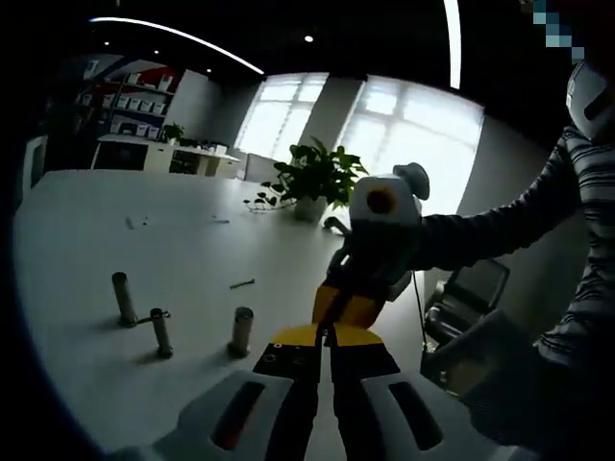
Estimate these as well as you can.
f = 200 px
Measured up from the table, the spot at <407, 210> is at 0.212 meters.
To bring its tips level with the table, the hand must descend 0.128 meters.
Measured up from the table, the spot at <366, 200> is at 0.203 meters.
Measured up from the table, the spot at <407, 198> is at 0.222 meters.
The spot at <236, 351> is 0.000 meters above the table.
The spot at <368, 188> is 0.215 meters above the table.
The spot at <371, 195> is 0.210 meters above the table.
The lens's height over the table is 0.210 meters.
